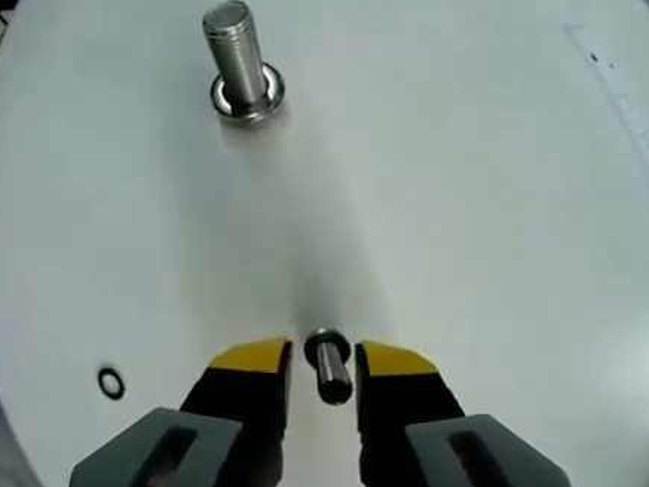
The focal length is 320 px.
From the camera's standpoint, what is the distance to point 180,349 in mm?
135

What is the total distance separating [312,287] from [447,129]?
4.32 inches

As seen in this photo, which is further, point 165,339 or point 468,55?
point 468,55

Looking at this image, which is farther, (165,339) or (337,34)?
(337,34)

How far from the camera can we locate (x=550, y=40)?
17.5cm

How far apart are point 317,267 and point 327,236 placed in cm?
1.5

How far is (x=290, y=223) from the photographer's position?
14.5 cm

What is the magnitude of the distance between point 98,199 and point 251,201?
90 mm

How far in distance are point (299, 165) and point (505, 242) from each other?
11.6 centimetres

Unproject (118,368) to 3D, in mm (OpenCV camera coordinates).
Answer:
(-106, 69, 130)

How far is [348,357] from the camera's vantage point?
0.135 m

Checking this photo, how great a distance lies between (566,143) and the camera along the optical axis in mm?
161

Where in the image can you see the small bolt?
[328, 367]

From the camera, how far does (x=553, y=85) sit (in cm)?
16.7

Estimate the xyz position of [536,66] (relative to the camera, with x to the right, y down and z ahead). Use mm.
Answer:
(162, -125, 168)

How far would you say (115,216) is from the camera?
14.0 centimetres

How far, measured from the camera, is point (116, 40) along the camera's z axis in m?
0.155
